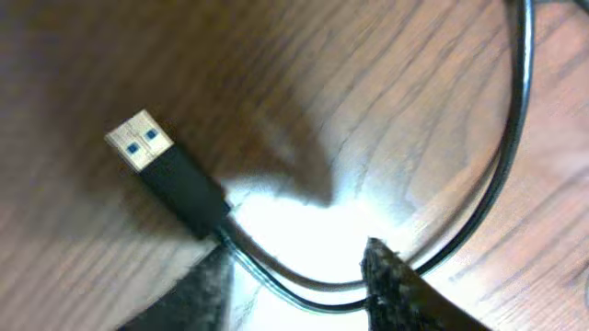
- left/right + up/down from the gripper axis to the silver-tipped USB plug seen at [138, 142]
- 4 centimetres left and 4 centimetres up
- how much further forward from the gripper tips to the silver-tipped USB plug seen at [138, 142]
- approx. 1 centimetre
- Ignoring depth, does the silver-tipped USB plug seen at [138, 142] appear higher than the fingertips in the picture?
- yes
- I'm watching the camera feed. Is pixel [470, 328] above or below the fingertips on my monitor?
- below
